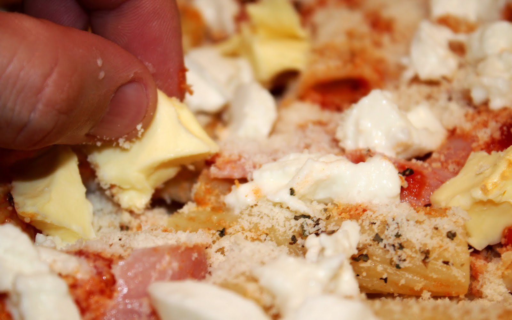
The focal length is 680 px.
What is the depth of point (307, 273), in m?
0.092
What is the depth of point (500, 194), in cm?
10.4
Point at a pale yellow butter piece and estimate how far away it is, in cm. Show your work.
Location: (151, 155)
Edges: (107, 189), (196, 120)
Size in the image = √((196 − 107)² + (189 − 120)²) = 113 px
Physical size ≈ 1.9 cm
Depth = focal length × physical size / size in the image = 680 × 1.9 / 113 = 11.4 cm
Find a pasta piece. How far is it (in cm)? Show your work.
Location: (380, 245)
Edges: (171, 216), (468, 260)
Size in the image = √((468 − 171)² + (260 − 216)²) = 300 px
Physical size ≈ 4.5 cm
Depth = focal length × physical size / size in the image = 680 × 4.5 / 300 = 10.2 cm
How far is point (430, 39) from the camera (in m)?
0.141
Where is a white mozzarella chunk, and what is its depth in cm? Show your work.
Location: (318, 183)
Edges: (232, 189), (398, 176)
Size in the image = √((398 − 232)² + (189 − 176)²) = 167 px
Physical size ≈ 2.7 cm
Depth = focal length × physical size / size in the image = 680 × 2.7 / 167 = 11.0 cm
